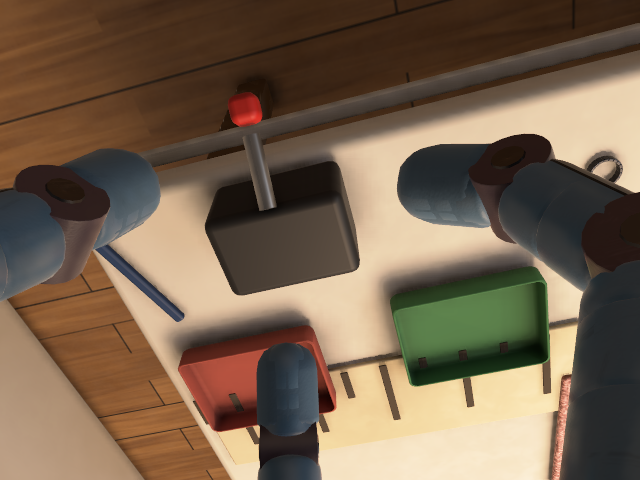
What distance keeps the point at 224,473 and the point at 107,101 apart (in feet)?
4.84

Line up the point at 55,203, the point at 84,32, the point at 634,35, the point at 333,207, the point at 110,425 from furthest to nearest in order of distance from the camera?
1. the point at 110,425
2. the point at 84,32
3. the point at 634,35
4. the point at 333,207
5. the point at 55,203

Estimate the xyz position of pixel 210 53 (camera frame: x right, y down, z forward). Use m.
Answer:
(-0.245, -0.417, 1.146)

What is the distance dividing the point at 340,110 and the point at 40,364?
1472 mm

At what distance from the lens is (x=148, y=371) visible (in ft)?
5.55

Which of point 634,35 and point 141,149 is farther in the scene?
point 141,149

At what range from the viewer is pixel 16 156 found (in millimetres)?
1275

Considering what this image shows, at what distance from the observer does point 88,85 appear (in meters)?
1.18

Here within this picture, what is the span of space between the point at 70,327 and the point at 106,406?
368 mm

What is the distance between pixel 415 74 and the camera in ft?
3.86

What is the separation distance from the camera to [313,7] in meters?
1.10

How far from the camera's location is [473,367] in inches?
25.05

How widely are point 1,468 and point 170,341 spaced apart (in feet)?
3.57

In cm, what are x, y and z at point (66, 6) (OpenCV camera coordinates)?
(-53.9, -49.7, 109.1)

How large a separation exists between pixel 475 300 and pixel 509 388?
0.17m

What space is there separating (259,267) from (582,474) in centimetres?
43.5

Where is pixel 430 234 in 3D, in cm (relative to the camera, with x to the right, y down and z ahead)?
(12.0, -0.6, 55.8)

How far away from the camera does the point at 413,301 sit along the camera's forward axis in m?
0.57

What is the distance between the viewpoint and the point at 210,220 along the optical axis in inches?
18.20

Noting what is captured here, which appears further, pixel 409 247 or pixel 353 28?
pixel 353 28

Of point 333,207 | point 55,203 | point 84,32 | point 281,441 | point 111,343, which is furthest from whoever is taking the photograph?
point 111,343

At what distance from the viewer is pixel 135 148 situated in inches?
49.87

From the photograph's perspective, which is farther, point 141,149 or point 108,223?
point 141,149
